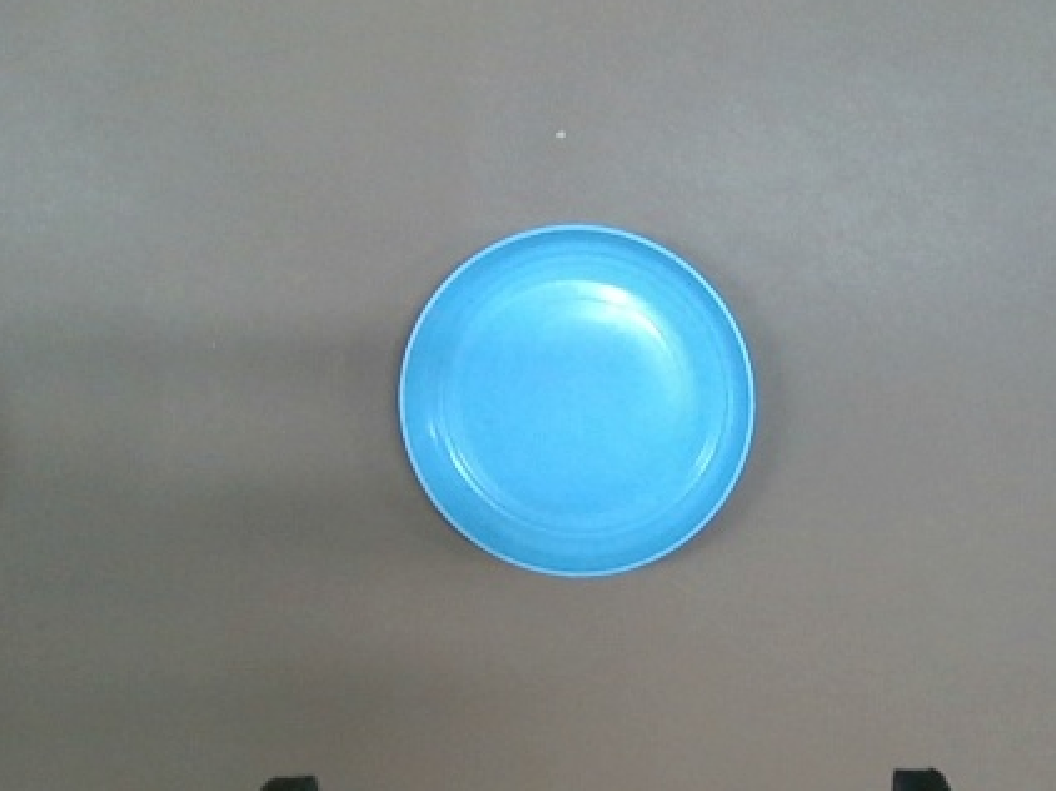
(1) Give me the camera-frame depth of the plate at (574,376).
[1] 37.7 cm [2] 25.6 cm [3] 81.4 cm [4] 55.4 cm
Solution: [4]
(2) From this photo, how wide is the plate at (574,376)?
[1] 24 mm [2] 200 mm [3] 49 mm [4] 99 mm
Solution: [2]
